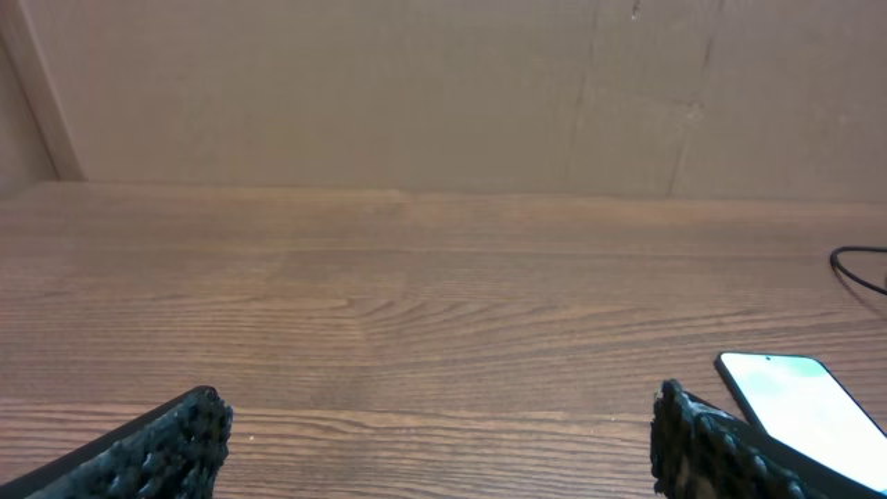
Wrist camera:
- In which direction and by how much should the end effector translate sideways to align with the phone at <796, 402>?
- Best guess: 9.4 in right.
- distance camera the phone at <796, 402>
- Its depth is about 11.9 in.
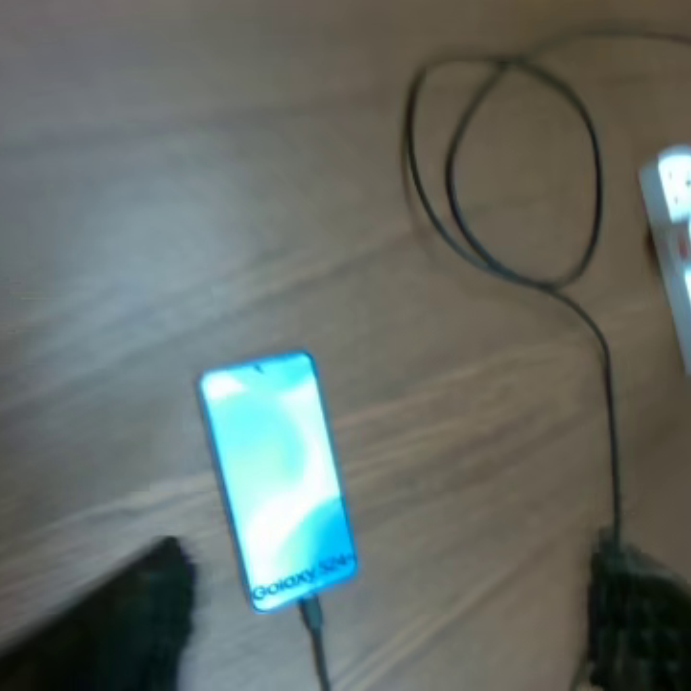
- In which direction and by how much should the end effector translate sideways to align with the phone at <262, 396>?
- Best guess: 3.4 in left.
- distance camera the phone at <262, 396>
- Its depth is about 15.7 in.
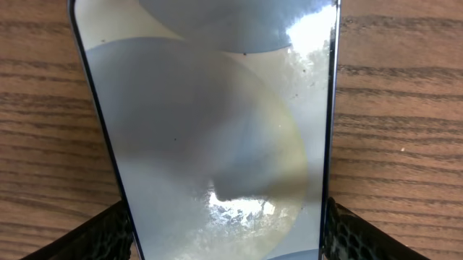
- In which direction and by how much should the end effector translate sideways to align with the phone at <211, 69>?
- Best guess: 0.2 in left.
- distance camera the phone at <211, 69>
- Its depth is about 2.8 in.
